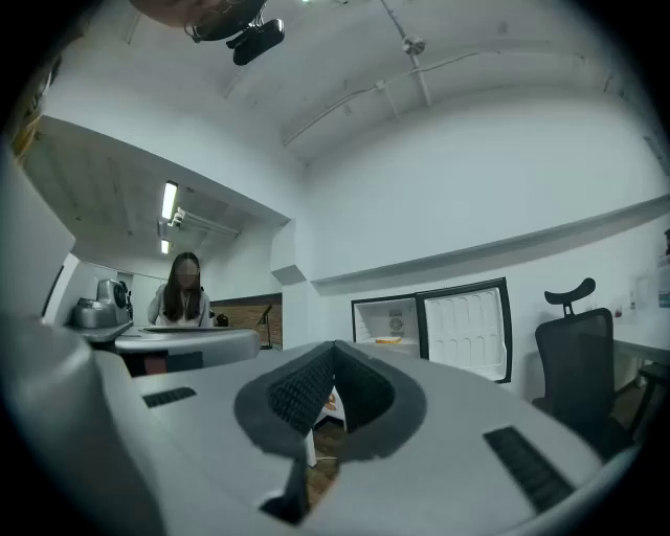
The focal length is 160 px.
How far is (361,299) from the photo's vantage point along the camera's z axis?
0.91 meters

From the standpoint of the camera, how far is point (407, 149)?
1.12 meters

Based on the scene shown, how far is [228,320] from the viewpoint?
274.0 centimetres

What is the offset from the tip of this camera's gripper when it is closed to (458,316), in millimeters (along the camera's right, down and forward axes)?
(526, 158, 449)

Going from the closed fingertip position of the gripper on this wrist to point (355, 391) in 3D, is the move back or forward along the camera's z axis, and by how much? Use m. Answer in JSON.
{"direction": "back", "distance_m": 0.027}

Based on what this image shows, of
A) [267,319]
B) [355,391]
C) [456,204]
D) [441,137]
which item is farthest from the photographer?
[267,319]

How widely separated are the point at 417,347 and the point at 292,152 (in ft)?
7.52

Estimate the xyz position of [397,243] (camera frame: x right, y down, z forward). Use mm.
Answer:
(435, -165, 1060)

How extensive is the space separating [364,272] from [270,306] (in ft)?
3.82

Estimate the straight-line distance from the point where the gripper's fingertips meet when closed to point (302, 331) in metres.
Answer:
1.42

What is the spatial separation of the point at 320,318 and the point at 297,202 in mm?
1265

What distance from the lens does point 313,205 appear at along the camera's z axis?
5.379 feet

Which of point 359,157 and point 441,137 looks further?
point 359,157

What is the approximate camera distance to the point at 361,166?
1.37 m

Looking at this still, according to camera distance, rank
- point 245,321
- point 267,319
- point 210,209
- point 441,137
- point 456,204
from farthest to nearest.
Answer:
point 210,209
point 245,321
point 267,319
point 441,137
point 456,204

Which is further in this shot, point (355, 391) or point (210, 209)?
point (210, 209)

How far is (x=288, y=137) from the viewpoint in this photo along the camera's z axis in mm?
1511

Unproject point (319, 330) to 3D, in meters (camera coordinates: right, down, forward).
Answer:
(-0.145, 0.597, 1.424)

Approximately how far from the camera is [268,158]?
139.5 cm

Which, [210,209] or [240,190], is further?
[210,209]

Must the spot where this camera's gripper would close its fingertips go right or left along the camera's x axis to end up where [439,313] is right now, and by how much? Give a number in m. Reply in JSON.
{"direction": "right", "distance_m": 0.459}

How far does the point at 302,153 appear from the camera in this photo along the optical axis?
67.91 inches

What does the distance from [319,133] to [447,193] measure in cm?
150.6

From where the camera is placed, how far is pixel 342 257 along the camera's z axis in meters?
1.30

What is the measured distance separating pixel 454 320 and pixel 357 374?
710 mm

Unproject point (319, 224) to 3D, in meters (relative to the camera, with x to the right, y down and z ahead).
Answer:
(-0.153, -0.419, 1.528)

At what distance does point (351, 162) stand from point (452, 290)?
1504 millimetres
